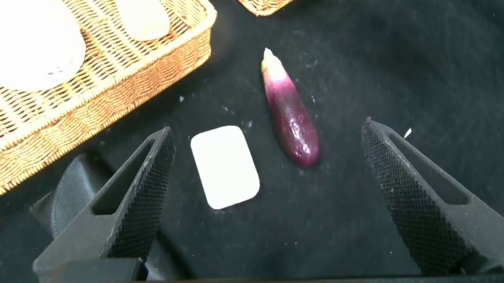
If the wrist camera were aimed at the soap bar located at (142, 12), which way should it pan to aim at the purple eggplant, left or right? Format: JSON
=> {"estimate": "right"}
If you stood in front of the camera facing into its lens, which hand would be on the side of the soap bar: left or right? Format: JSON
=> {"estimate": "right"}
In top-left-origin pixel coordinates, is the y of the purple eggplant minus the y of the soap bar positive or negative? Format: JSON
=> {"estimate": "positive"}
Suppose the picture is drawn on a screen starting at its bottom row. Which shows up first, the soap bar or the purple eggplant? Format: JSON
=> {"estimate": "the purple eggplant"}
